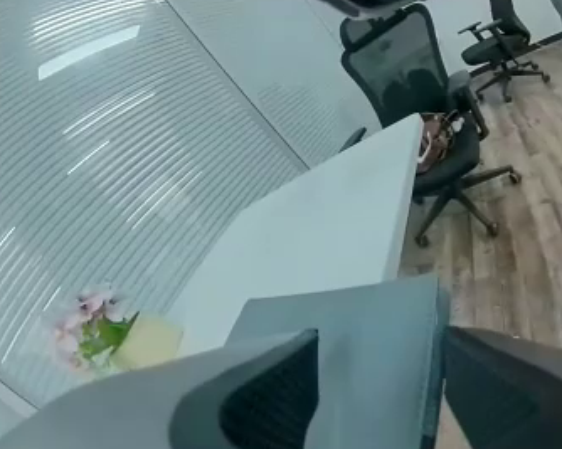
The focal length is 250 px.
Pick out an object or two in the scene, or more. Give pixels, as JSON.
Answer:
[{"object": "notebook", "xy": [364, 396]}]

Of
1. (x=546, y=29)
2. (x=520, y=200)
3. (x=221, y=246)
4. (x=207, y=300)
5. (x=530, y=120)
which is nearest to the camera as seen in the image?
(x=207, y=300)

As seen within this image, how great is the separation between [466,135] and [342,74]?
953 millimetres

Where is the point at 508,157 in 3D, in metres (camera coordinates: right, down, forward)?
(1.257, -0.386, 1.004)

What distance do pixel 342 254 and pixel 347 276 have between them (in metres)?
0.03

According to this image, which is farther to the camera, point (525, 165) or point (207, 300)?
point (525, 165)

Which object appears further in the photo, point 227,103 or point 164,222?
point 227,103

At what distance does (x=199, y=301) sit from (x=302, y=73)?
1.16m

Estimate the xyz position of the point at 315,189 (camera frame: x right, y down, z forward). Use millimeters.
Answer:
(58, -62, 443)

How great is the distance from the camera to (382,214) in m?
0.24

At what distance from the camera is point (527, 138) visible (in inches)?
37.59

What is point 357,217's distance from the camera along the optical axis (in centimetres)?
26.9

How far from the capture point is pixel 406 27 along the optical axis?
850 mm

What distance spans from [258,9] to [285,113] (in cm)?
63.9

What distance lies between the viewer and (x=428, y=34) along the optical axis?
0.80 m

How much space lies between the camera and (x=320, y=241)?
0.988 ft

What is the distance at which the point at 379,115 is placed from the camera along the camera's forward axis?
3.947 feet

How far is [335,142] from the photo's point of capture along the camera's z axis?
1211mm
